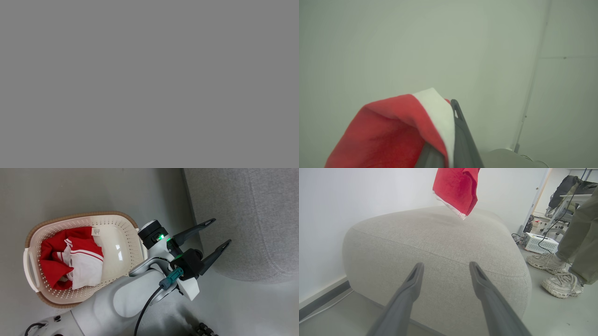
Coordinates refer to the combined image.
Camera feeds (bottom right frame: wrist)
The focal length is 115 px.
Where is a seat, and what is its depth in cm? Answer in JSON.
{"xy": [439, 242], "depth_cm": 27.3}
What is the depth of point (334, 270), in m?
0.441
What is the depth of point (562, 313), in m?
0.540
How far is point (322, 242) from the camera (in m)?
0.372
